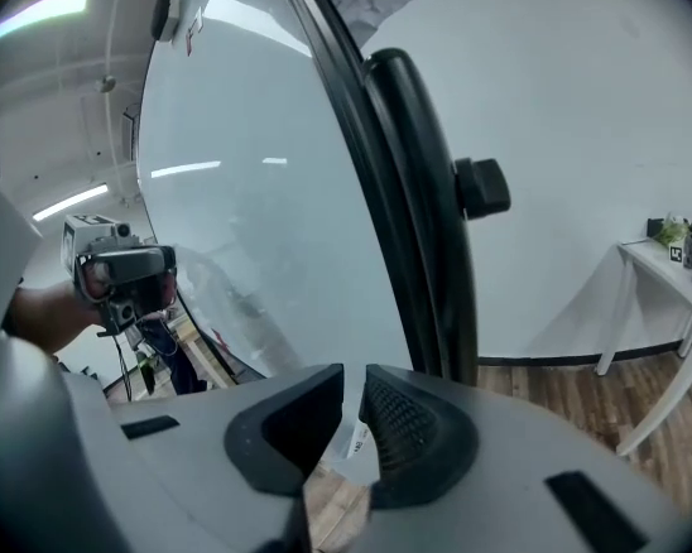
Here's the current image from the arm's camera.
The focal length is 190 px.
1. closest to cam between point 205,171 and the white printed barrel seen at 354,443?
The white printed barrel seen at 354,443 is nearer.
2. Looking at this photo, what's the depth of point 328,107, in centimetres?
It's about 7.6 cm away.
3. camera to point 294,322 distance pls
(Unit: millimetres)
About 183 mm.
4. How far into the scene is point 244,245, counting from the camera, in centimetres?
Around 17.9 cm.
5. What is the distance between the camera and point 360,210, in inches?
Its depth is about 3.7 in.
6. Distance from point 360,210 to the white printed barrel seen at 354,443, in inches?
Roughly 7.9 in.
